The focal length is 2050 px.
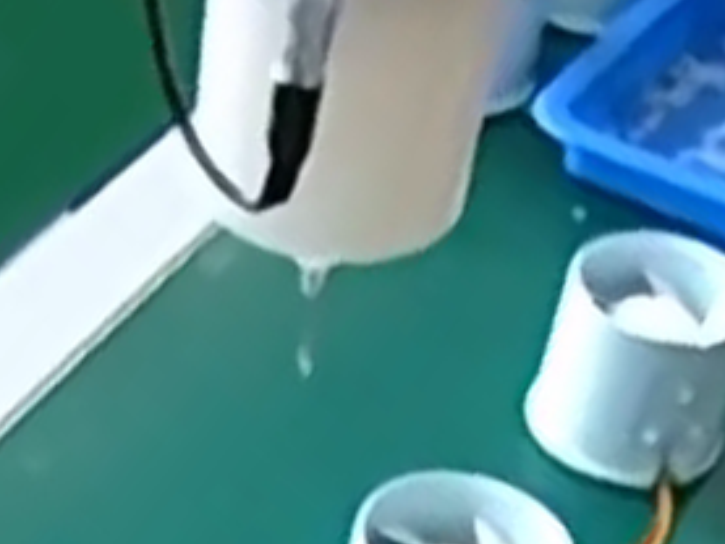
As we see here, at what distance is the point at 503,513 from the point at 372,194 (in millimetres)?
148

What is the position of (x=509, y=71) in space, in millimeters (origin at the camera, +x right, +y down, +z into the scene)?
(55, -76, 800)

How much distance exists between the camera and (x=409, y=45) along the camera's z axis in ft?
1.202

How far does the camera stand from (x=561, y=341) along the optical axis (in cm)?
58.9

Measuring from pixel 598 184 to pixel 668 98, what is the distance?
0.273 feet

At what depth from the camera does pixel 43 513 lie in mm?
574

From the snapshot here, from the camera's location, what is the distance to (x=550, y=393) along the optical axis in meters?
0.595

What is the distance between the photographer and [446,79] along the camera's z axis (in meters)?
0.374

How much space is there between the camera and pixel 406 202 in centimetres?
38.9

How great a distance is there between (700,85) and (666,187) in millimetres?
101

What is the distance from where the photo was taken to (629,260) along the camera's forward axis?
0.608 meters

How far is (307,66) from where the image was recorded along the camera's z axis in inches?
13.97

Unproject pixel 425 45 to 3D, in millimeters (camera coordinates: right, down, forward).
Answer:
(11, -40, 367)

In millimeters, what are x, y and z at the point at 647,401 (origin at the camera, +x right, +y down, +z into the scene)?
(78, 36, 578)

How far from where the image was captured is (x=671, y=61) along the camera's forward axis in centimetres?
80.1
